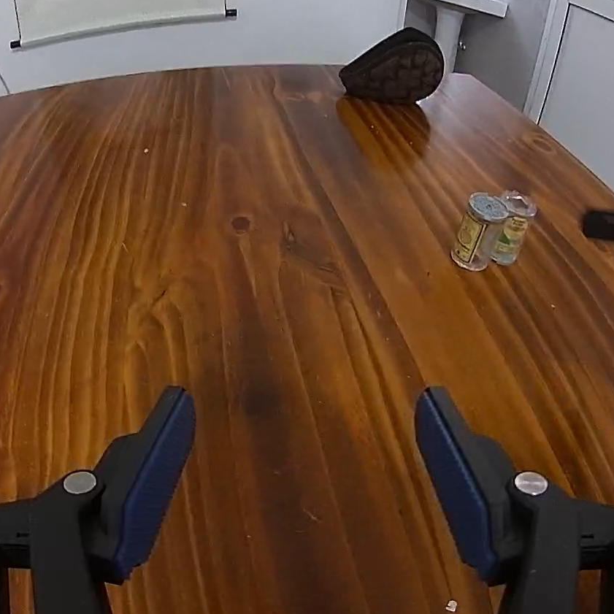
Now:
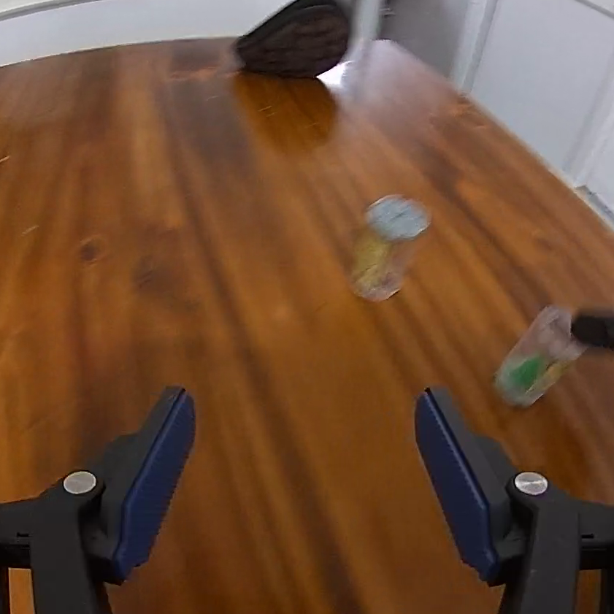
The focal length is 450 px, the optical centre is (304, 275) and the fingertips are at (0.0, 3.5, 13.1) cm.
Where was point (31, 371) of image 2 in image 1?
[195, 307]
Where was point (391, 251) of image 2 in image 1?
[485, 233]
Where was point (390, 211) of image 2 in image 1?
[483, 201]
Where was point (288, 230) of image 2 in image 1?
[400, 220]
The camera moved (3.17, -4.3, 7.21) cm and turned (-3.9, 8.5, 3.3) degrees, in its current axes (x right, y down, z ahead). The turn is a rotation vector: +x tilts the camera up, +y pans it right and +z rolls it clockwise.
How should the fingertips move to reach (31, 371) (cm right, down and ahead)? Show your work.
In image 1: (195, 307)
Lens distortion: too large to triangulate
Depth by eye ≈ 19.7 cm
Right of the camera ≈ -14.1 cm
Down from the camera ≈ 5.0 cm
Offset = (right, down, depth) − fingertips = (-14.1, 5.0, 19.7) − (0.0, 3.5, 13.1) = (-14.1, 1.5, 6.6) cm
Would the fingertips close on that exact spot? no
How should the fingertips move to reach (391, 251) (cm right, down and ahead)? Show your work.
In image 1: (485, 233)
Lens distortion: small
Corrected for the turn = (485, 233) rotated by (3.9, -8.5, -3.3) degrees = (409, 196)
Shift in y = 196 − 251 = -55 px
Pixels from centre = 196 − 275 = -79 px
Depth = (focal length × move down − pixels from centre × move ahead) / shift = (450 × (-4.3) − (-79) × 7.21) / (-55) = (-1935 − (-569.59)) / (-55) = -1365.41 / (-55) = 24.8 cm
Right of the camera = (x − centre x) × depth / focal length = (391 − 304) × 24.8 / 450 = 4.8 cm
Down from the camera = (y − centre y) × depth / focal length = (251 − 275) × 24.8 / 450 = -1.3 cm
Offset = (right, down, depth) − fingertips = (4.8, -1.3, 24.8) − (0.0, 3.5, 13.1) = (4.8, -4.8, 11.7) cm
Would the fingertips close on that exact spot? no
